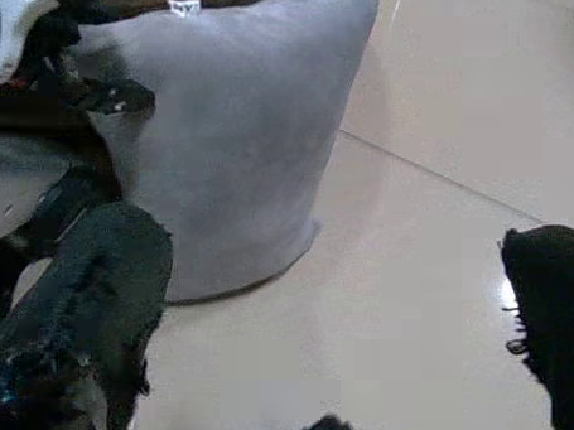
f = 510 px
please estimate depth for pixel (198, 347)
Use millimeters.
637

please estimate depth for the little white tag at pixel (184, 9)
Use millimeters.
389

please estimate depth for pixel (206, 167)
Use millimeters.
465

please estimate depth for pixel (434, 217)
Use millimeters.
759

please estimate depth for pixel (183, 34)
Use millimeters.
384

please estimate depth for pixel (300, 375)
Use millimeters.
634

